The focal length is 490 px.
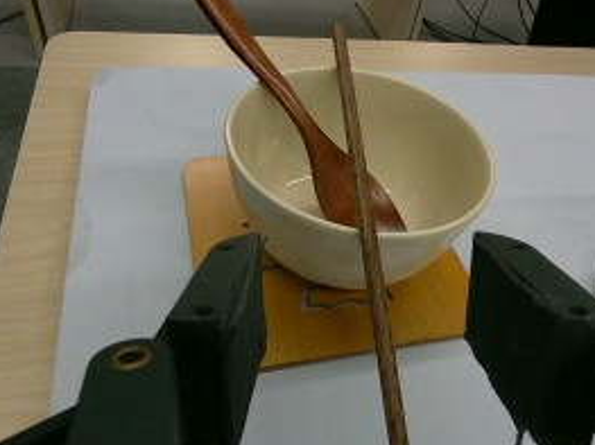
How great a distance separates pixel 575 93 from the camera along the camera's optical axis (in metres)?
0.426

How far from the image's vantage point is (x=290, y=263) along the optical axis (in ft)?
0.699

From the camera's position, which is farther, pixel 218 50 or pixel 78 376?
pixel 218 50

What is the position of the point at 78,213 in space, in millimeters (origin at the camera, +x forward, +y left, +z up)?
(262, 114, 5)

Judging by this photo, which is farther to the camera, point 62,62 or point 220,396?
point 62,62

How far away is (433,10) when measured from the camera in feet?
7.278

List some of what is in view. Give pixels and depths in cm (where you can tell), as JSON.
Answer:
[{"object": "square orange-brown wooden coaster", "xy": [222, 190]}, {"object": "cream ceramic bowl", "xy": [437, 147], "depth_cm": 25.2}]

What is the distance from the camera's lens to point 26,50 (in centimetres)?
159.3

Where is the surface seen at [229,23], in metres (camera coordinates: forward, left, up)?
(0.234, 0.031, 0.093)

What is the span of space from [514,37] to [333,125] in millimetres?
2192

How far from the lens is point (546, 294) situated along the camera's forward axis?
2.92 inches

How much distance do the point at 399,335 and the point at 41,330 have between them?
167mm

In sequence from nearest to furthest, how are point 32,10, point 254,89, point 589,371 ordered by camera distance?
point 589,371
point 254,89
point 32,10

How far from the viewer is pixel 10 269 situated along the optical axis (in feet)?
0.843

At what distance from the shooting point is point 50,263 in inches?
10.32

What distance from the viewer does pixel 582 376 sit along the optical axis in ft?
0.228

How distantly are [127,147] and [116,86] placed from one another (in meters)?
0.069

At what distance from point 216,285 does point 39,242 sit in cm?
22.5
